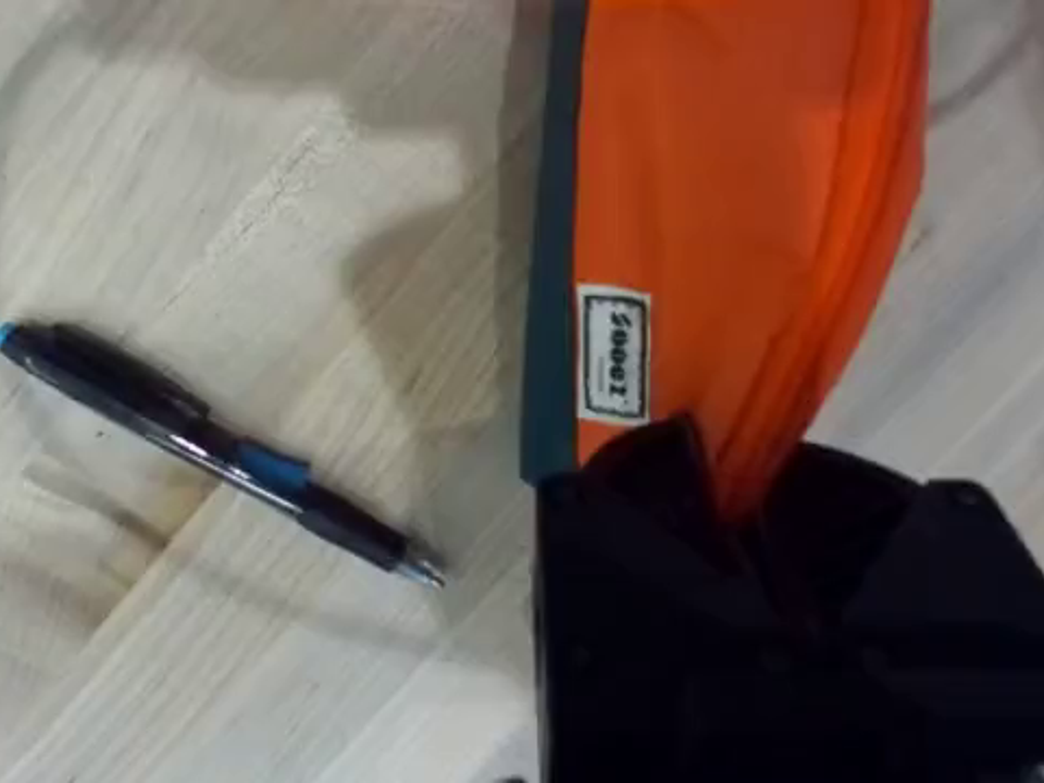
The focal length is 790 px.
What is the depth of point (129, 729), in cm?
25.9
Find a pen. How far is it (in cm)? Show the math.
Position in the image: (207, 444)
Edges: (3, 322), (440, 565)
Size in the image = √((440 - 3)² + (565 - 322)²) = 500 px
True size ≈ 14.5 cm
Distance from the camera = focal length × true size / size in the image = 790 × 14.5 / 500 = 22.9 cm
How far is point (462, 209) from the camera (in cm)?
23.2
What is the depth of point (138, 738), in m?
0.261
